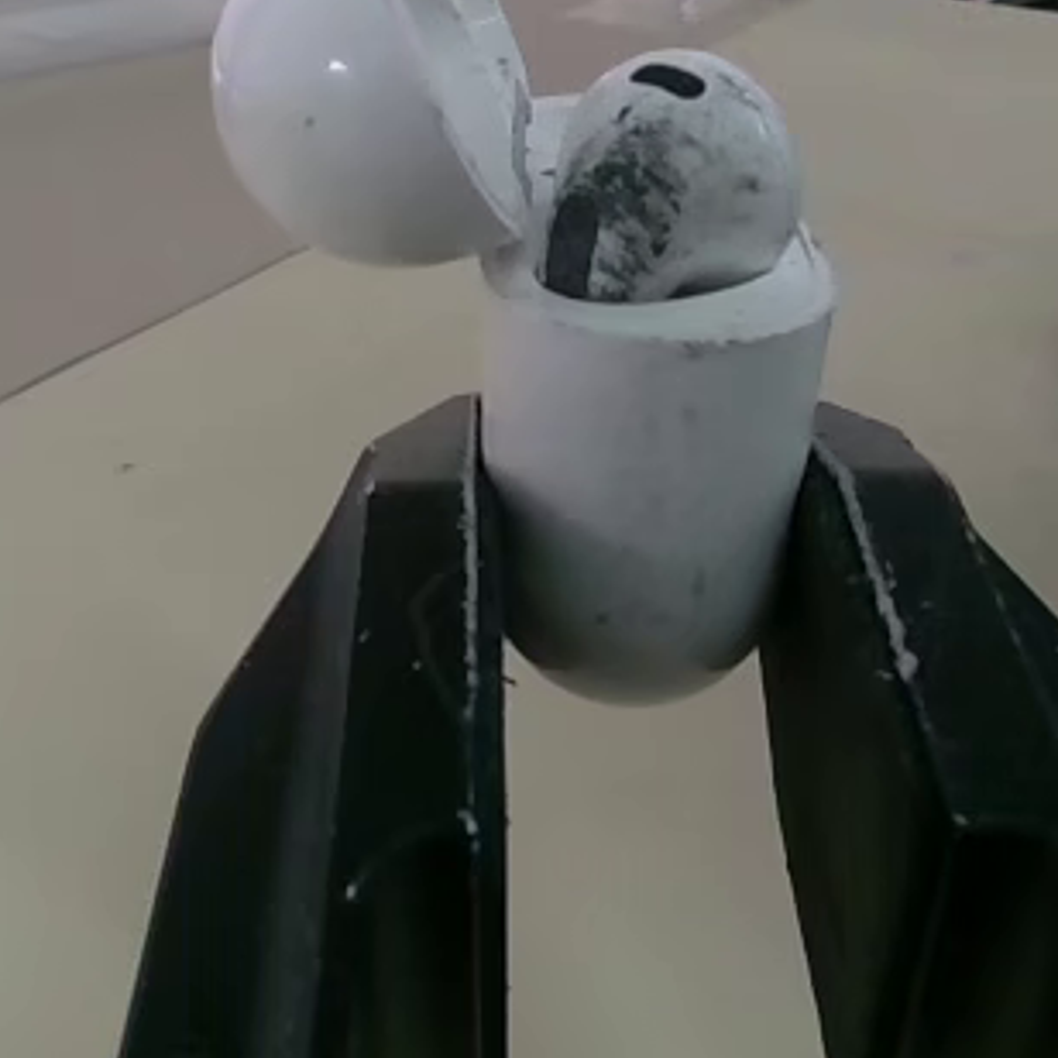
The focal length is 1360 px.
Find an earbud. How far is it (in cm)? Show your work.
Location: (674, 200)
Opposite edges: (554, 176), (802, 176)
Span in pixels = 802 - 554 = 248 px
Physical span ~ 1.4 cm
Distance from the camera = focal length * physical span / span in pixels = 1360 * 1.4 / 248 = 7.7 cm
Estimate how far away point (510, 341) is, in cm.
7.5
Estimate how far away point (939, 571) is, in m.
0.072
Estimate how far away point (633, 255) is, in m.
0.071
